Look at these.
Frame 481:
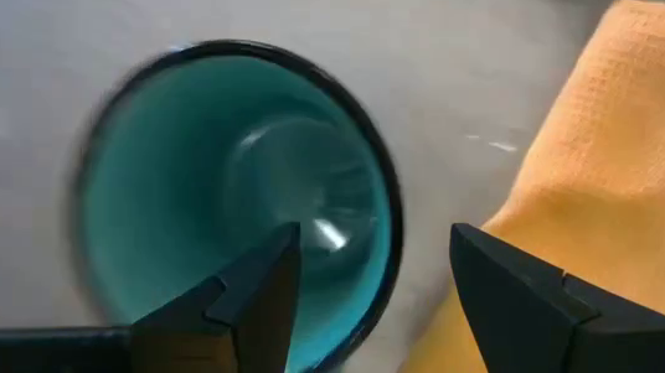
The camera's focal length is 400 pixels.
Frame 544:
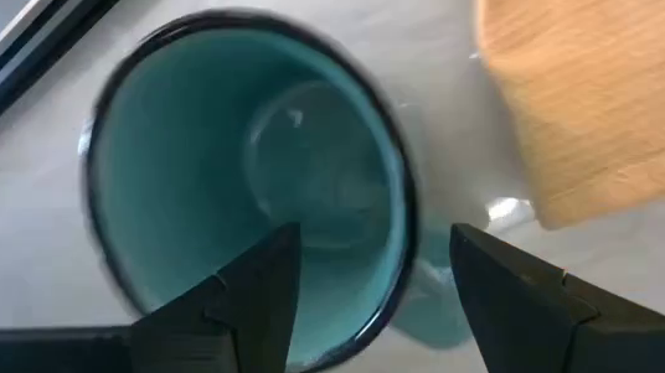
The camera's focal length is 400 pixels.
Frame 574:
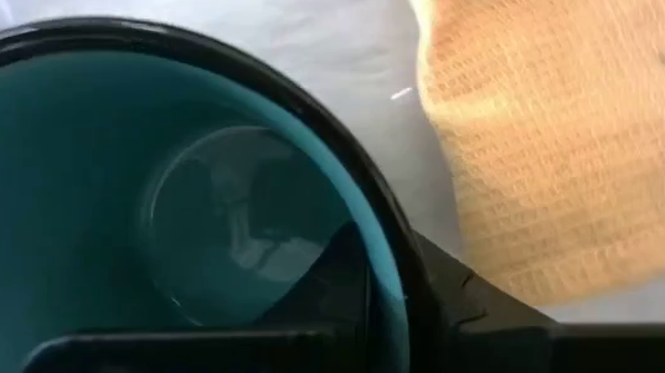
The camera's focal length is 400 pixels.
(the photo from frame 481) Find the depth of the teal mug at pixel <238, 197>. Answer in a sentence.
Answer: Its depth is about 8.2 in.
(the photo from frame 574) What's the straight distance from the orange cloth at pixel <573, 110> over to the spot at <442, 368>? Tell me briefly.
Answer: Straight line: 3.7 in.
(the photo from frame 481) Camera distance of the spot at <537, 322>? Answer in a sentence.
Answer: I'd estimate 2.7 in.
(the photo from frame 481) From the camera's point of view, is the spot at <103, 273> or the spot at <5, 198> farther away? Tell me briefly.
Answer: The spot at <5, 198>, I'd say.
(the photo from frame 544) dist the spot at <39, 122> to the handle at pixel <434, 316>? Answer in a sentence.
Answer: The distance is about 11.1 in.
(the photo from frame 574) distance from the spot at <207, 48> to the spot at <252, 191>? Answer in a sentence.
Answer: It's about 3.1 in.
